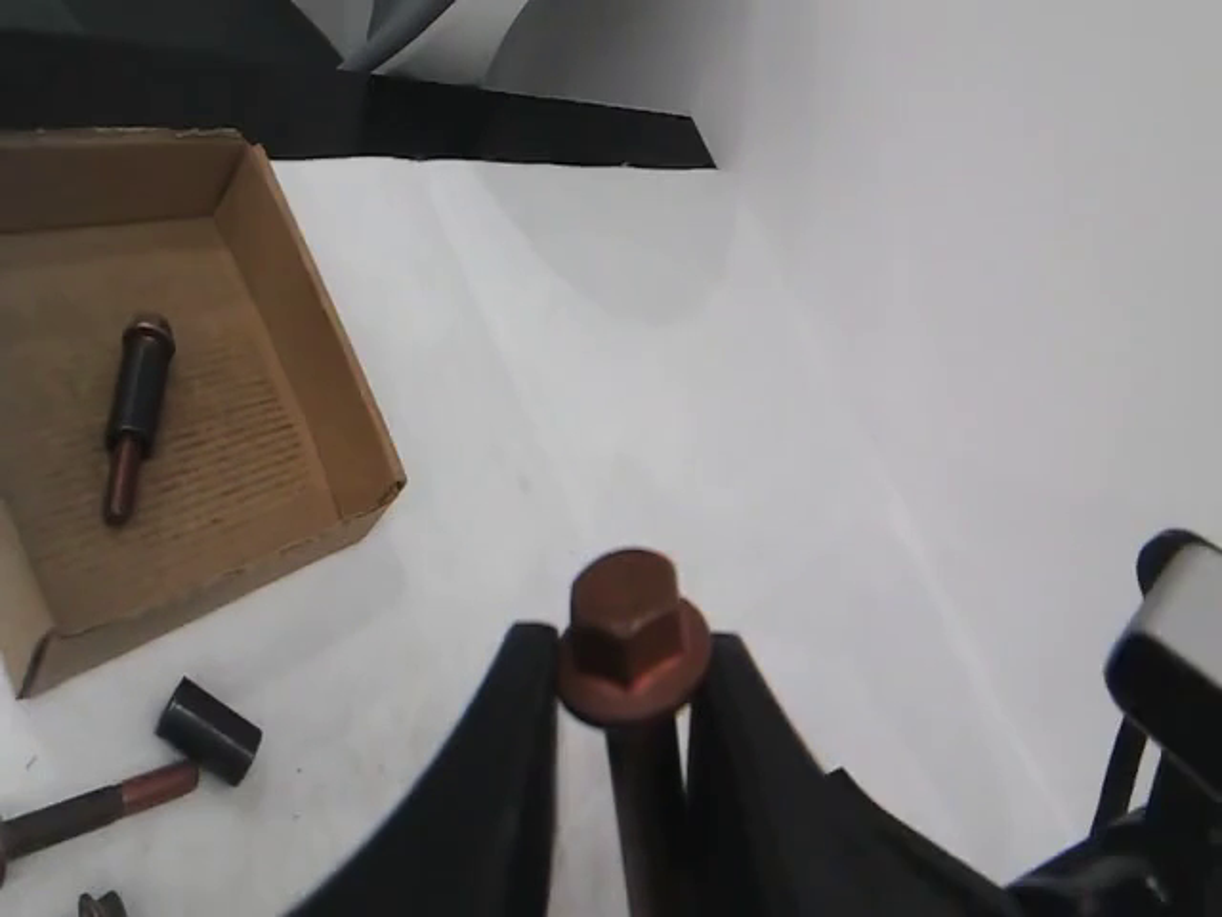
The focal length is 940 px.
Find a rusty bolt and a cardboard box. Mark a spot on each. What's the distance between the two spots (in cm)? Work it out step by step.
Rusty bolt: at (634, 648), depth ≈ 9.8 cm
Cardboard box: at (273, 469), depth ≈ 37.3 cm
Difference across the image ≈ 13.5 cm
Depth difference = 37.3 - 9.8 = 27.5 cm
Distance = √(difference across the image² + depth difference²) = √(13.5² + 27.5²) = 30.6 cm
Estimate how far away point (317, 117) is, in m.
0.488
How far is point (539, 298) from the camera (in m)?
0.524
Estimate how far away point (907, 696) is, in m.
0.537
